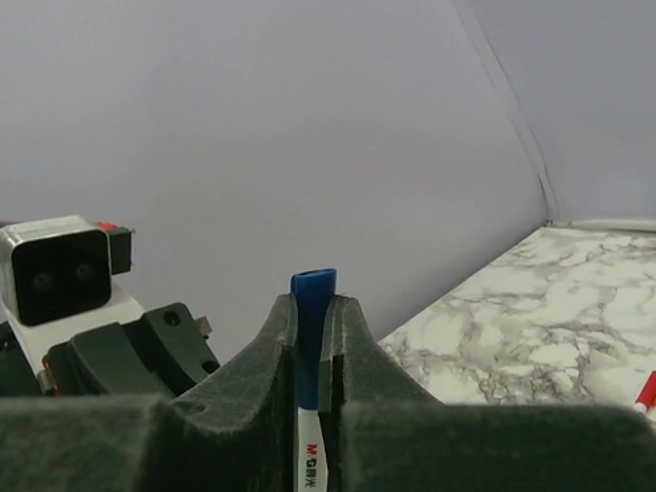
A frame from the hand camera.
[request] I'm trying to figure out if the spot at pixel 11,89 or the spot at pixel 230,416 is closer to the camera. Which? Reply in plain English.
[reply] The closer one is the spot at pixel 230,416.
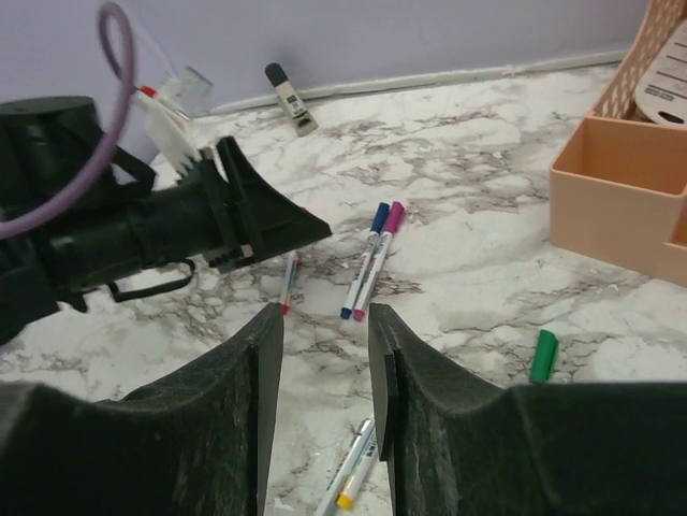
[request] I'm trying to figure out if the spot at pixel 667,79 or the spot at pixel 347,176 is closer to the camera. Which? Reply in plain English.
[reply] The closer one is the spot at pixel 667,79.
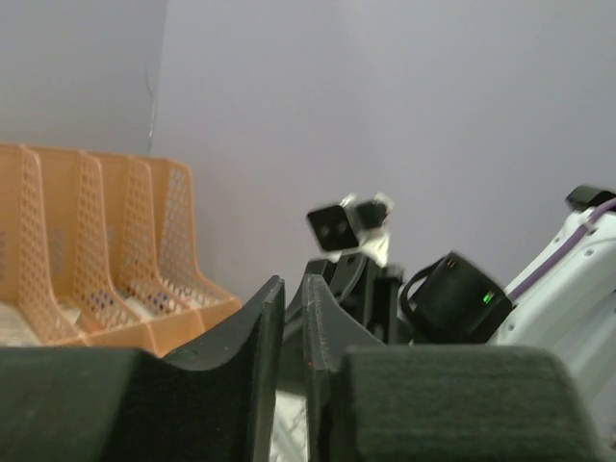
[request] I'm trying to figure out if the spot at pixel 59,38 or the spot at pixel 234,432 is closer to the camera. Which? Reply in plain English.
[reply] The closer one is the spot at pixel 234,432.
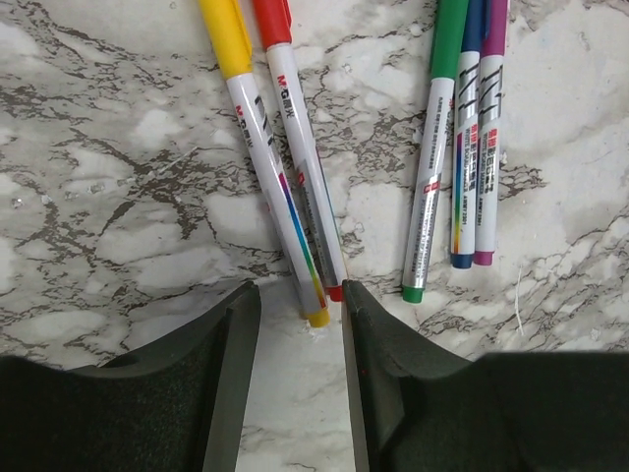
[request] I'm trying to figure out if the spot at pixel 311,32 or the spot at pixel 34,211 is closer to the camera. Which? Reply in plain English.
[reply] The closer one is the spot at pixel 34,211.
